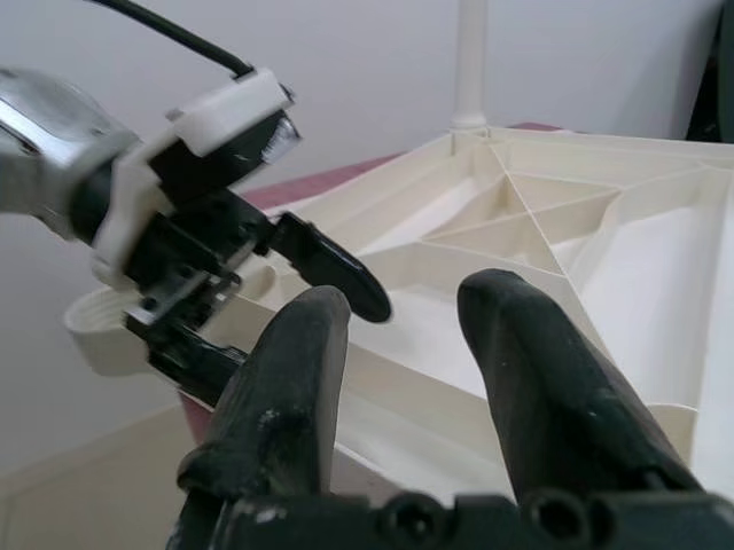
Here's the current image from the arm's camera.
<question>Depth comparison between point (210, 307) and point (325, 252): which is farther?</question>
<answer>point (325, 252)</answer>
<question>Check which of point (158, 360) and point (272, 277) is farther from the camera.</question>
<answer>point (272, 277)</answer>
<question>What distance is there between point (215, 112) and point (305, 347)?</question>
<answer>0.084 m</answer>
<question>Point (158, 360) to point (210, 307), how far?</question>
<answer>0.027 m</answer>
<question>I'm checking: point (458, 96) further than 0.6 m from the camera? (Y/N)</question>
<answer>N</answer>
<question>Depth check: which is nearer the camera, point (215, 112) or point (305, 347)?</question>
<answer>point (305, 347)</answer>
